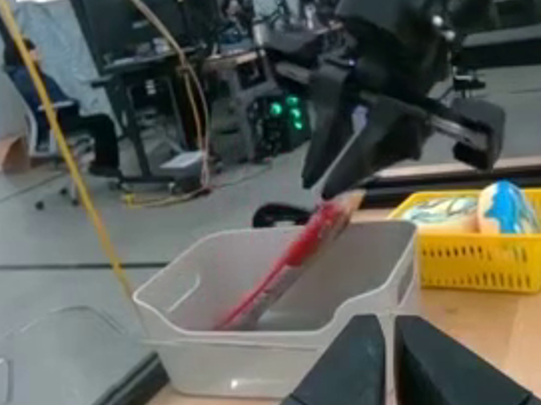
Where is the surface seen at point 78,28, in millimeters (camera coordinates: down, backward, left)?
(-1146, -4431, 1258)

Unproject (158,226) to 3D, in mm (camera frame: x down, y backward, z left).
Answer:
(140, -3712, 621)

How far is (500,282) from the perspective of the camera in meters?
0.506

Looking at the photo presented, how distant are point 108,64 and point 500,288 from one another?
4144 millimetres

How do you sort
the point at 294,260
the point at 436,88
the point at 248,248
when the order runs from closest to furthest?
the point at 436,88
the point at 294,260
the point at 248,248

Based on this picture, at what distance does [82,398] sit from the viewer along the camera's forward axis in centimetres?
44.6

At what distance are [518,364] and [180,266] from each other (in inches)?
10.46

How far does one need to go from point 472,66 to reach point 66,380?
38.40 inches

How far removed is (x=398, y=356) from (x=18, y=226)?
4.614 m

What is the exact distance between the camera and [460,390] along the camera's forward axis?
7.5 centimetres

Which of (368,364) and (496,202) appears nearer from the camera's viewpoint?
(368,364)

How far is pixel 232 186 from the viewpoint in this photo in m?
4.231

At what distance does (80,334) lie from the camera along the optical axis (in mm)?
437

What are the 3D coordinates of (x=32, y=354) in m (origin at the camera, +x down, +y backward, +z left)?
(0.092, -0.399, 0.142)

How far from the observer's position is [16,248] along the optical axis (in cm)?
393.7

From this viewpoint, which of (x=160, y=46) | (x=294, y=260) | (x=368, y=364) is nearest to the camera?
(x=368, y=364)

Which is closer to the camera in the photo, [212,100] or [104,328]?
[104,328]

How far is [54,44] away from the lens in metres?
4.591

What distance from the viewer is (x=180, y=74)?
4.494 m

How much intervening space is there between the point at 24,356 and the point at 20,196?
515.0 centimetres

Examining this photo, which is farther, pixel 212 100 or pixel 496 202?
pixel 212 100

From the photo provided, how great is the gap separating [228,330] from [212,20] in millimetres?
4392

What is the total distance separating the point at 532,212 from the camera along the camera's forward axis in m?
0.534
